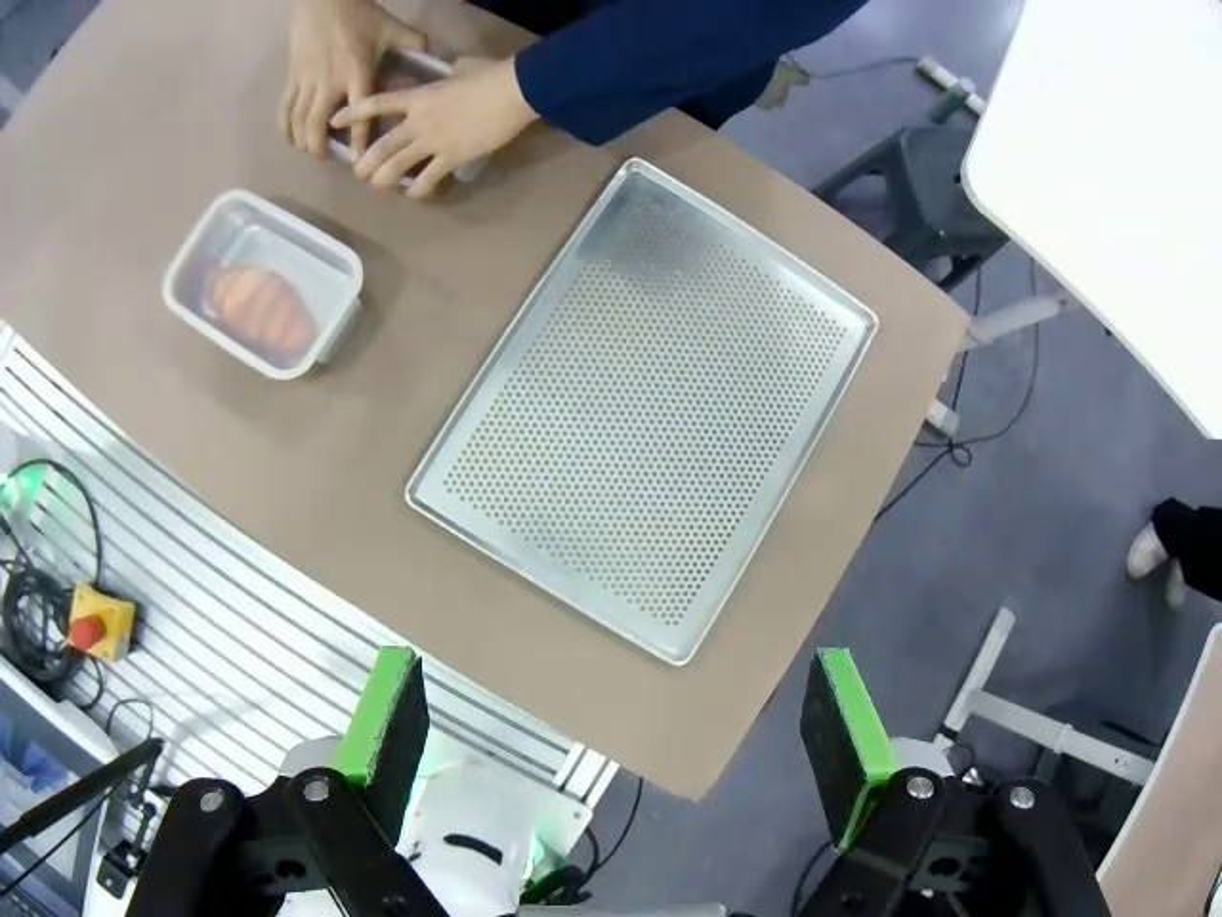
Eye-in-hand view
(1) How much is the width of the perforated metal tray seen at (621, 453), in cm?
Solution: 30.6 cm
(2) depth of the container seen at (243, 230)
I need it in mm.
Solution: 601 mm
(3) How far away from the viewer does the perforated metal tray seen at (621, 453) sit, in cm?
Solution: 64.3 cm
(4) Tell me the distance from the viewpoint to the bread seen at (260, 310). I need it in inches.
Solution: 22.5 in
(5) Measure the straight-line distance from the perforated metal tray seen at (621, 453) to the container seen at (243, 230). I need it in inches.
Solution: 17.5 in
